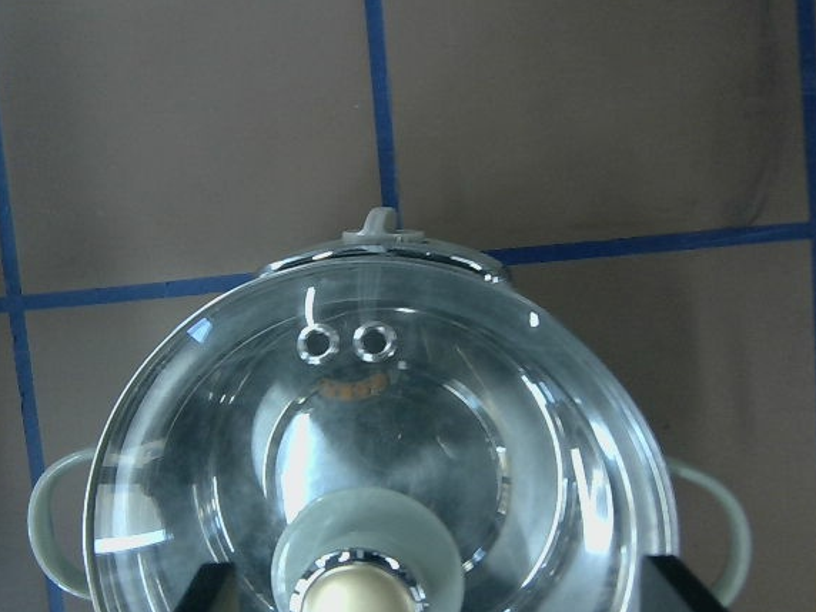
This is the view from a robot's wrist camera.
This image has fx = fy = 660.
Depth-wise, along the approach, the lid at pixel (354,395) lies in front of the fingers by 13.3 centimeters.
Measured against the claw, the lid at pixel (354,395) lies left.
